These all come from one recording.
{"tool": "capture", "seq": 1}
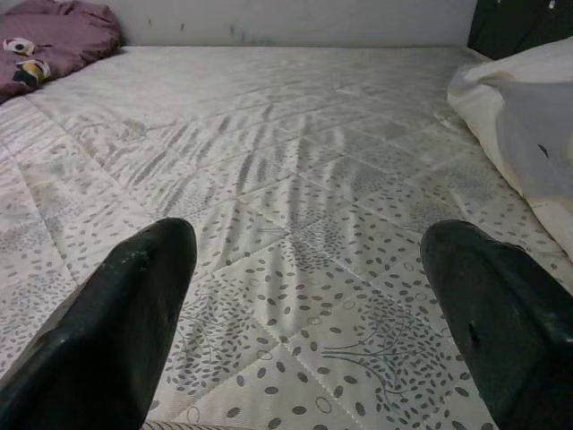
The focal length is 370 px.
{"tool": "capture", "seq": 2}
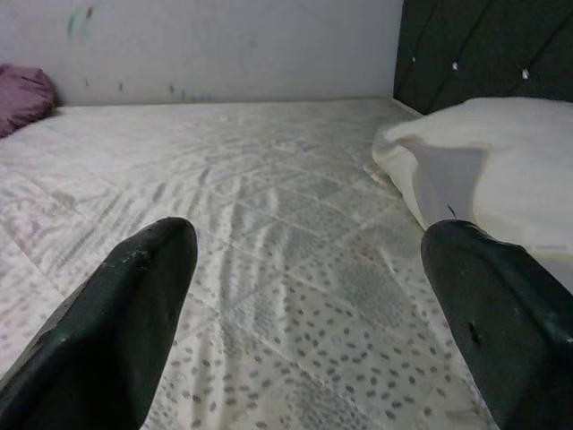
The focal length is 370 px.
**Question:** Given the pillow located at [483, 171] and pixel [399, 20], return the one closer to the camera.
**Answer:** the pillow located at [483, 171]

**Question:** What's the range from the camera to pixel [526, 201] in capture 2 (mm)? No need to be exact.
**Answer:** about 339 mm

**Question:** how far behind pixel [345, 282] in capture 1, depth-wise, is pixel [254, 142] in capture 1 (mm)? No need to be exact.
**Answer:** about 268 mm

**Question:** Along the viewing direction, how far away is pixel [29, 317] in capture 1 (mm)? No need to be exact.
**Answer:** about 299 mm

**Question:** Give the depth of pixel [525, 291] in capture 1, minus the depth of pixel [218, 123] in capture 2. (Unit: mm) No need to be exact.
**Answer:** -1031 mm

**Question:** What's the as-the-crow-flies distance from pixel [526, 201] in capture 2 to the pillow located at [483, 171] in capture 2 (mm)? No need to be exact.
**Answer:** about 72 mm

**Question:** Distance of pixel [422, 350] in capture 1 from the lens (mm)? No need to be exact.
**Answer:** about 270 mm

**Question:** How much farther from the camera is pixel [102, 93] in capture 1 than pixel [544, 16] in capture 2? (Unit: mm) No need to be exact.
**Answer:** 179 mm

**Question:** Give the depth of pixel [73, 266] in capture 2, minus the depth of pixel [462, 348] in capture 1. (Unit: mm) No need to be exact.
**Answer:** 378 mm

